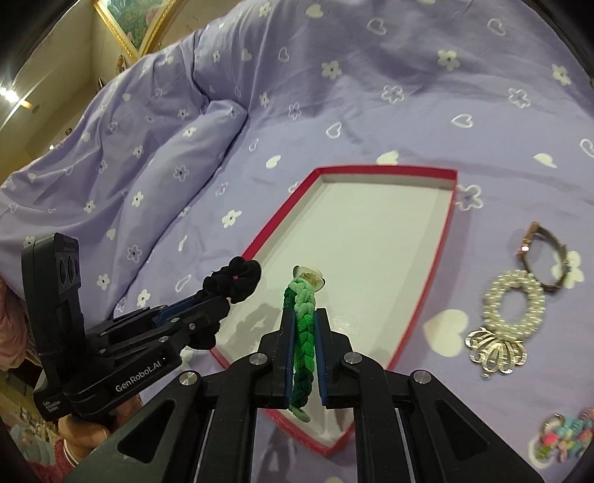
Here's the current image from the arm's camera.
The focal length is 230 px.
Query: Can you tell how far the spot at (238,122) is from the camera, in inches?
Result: 23.6
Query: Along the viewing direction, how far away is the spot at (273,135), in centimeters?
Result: 50.5
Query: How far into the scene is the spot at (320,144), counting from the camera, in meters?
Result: 0.400
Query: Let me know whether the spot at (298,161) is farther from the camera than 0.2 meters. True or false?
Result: true
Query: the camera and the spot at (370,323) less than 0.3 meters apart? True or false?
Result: true
